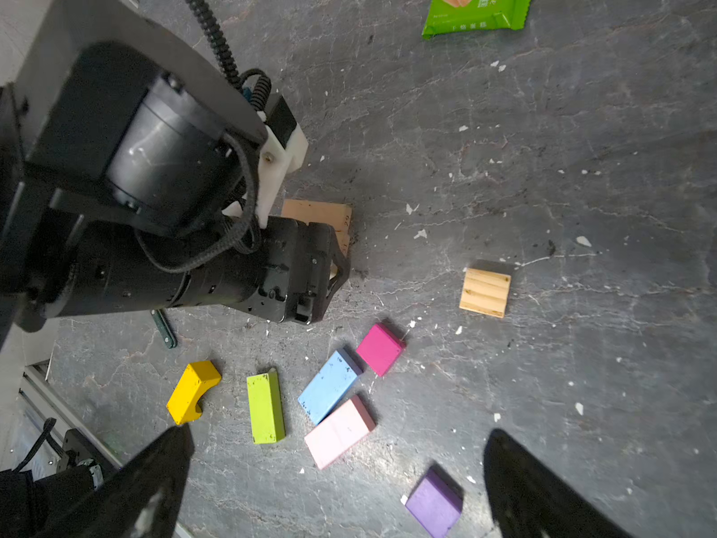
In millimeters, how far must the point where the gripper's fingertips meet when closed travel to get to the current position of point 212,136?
103

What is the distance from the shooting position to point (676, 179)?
0.206 m

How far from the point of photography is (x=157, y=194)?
104 mm

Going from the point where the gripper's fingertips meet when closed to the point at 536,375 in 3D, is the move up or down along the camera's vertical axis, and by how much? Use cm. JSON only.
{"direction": "down", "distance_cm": 2.0}

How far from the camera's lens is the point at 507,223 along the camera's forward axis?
0.240 m

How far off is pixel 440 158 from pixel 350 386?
201 mm

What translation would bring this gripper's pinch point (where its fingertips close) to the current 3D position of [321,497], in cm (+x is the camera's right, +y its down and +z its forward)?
(-2.6, 14.3, 17.5)

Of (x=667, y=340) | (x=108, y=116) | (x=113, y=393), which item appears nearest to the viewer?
(x=108, y=116)

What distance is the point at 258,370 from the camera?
1.031 ft

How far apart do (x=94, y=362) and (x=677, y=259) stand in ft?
2.214

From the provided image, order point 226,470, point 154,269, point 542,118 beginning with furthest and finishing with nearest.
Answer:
1. point 226,470
2. point 542,118
3. point 154,269

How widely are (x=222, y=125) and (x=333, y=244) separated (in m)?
0.123

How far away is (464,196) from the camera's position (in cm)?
25.4

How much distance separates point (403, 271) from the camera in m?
0.266

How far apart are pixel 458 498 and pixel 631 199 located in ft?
0.749

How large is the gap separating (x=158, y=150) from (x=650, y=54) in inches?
12.13

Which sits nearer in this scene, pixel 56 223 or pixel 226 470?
pixel 56 223

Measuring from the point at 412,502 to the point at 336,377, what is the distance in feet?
0.332

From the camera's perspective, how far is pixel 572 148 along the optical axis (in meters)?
0.230

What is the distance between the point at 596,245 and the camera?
21.7 cm

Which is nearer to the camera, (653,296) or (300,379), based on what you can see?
(653,296)

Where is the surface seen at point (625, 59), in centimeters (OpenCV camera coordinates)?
(18.5, -13.7, 22.4)

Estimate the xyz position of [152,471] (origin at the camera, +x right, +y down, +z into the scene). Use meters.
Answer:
(-0.050, 0.046, 0.069)

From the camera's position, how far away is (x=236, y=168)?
0.118 metres

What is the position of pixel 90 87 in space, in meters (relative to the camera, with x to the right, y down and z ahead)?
(-0.077, -0.049, 0.081)

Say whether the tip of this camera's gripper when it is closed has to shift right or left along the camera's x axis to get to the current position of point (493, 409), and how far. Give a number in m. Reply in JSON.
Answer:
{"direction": "right", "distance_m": 0.106}

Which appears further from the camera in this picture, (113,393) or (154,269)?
(113,393)
